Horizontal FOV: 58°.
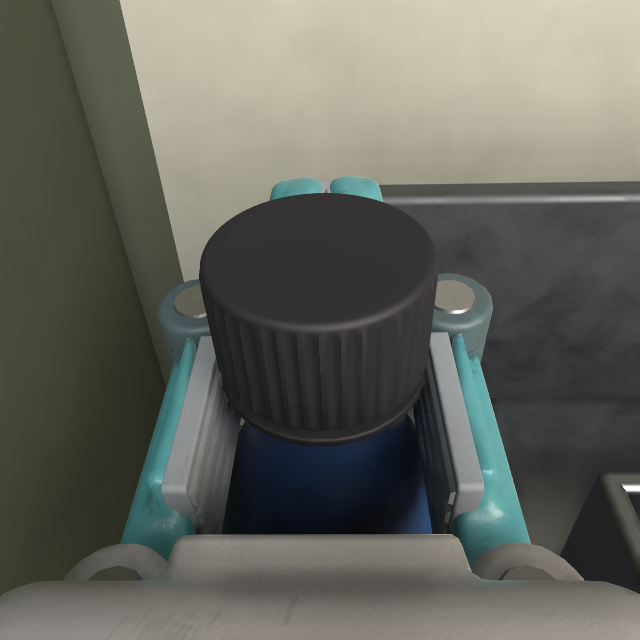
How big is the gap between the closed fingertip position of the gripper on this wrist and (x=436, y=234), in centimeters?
38.1

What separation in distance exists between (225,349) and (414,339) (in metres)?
0.026

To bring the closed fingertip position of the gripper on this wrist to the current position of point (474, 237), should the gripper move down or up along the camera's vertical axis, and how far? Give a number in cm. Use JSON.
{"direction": "up", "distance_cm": 5.5}

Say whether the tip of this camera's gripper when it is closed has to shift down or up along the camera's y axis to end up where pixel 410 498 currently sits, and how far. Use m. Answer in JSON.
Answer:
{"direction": "down", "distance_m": 0.049}

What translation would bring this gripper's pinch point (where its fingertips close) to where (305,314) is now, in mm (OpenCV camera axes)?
(-3, 16, -65)

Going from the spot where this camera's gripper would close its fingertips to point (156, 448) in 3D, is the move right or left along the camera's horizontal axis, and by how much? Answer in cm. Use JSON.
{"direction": "left", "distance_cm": 2.5}

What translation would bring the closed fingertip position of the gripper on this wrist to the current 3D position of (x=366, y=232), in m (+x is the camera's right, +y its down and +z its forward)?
(0.005, 0.004, -0.051)

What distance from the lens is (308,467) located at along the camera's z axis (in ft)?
0.305

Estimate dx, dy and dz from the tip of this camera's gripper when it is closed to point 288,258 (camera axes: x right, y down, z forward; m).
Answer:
(-0.006, 0.008, -0.056)

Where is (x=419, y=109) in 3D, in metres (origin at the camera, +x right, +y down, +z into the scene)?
(0.190, -0.402, 1.095)

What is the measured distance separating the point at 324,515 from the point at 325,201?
5.2 cm

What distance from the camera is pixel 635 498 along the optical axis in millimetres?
402

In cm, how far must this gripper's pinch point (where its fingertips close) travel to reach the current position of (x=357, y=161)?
107.8

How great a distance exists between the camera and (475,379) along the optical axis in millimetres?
98

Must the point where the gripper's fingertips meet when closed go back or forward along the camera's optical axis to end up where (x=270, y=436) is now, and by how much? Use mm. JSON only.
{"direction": "back", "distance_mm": 50}

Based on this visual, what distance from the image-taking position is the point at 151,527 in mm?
81

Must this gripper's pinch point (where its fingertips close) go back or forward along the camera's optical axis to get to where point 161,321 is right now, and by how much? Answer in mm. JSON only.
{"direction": "back", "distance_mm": 34}

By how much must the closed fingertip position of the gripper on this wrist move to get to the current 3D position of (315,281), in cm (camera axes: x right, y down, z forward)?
(-0.2, 1.2, -6.0)

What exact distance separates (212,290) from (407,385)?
32 millimetres

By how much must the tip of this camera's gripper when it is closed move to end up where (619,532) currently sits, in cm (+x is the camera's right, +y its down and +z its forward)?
(19.4, 15.6, 24.0)
